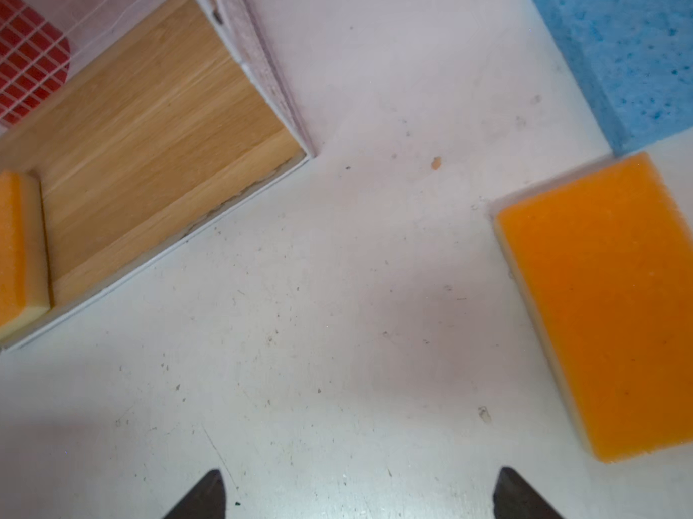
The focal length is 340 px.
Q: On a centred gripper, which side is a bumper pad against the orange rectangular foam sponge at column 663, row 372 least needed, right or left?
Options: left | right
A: left
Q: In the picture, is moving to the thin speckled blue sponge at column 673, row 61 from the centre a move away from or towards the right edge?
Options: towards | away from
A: towards
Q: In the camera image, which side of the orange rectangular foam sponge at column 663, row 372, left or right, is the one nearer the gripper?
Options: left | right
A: left
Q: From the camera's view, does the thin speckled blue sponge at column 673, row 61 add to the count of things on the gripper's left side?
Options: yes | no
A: no
